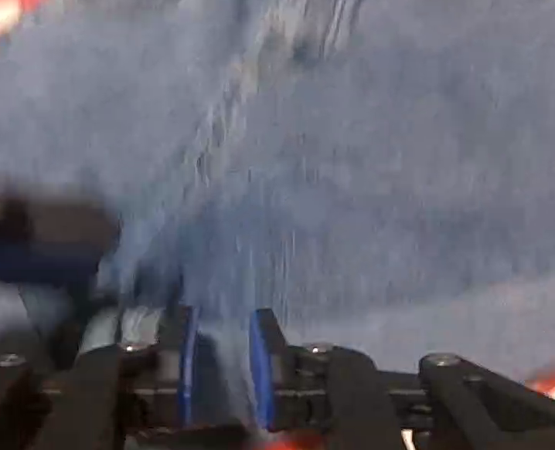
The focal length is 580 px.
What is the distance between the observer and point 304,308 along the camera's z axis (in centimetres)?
19.5

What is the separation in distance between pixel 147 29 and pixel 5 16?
195mm

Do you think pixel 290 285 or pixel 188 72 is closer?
pixel 290 285

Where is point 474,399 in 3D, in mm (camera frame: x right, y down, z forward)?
(30, 26, 80)

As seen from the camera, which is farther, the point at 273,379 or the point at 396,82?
the point at 396,82

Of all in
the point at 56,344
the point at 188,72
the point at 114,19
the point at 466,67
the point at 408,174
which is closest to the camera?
the point at 56,344

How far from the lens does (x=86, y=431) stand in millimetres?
69

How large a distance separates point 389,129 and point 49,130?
18.1cm

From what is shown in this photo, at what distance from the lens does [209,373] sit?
0.171 metres

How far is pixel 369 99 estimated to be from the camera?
254 millimetres

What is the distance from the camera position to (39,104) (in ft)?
1.022

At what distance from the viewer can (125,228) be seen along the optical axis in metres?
0.232

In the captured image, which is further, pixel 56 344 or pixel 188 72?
pixel 188 72

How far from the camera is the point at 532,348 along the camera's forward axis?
0.170 m

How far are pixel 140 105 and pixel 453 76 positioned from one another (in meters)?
0.158

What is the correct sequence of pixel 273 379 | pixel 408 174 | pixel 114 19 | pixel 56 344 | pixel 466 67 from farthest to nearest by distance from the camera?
pixel 114 19, pixel 466 67, pixel 408 174, pixel 56 344, pixel 273 379

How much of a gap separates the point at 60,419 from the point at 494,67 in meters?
0.246

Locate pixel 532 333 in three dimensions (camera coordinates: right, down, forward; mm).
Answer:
(84, 36, 172)

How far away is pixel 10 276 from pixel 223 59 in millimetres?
185

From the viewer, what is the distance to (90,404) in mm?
78

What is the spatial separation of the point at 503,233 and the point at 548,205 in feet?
0.075

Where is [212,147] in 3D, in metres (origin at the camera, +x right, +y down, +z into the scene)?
(-0.029, -0.035, 0.253)

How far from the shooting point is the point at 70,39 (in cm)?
35.1
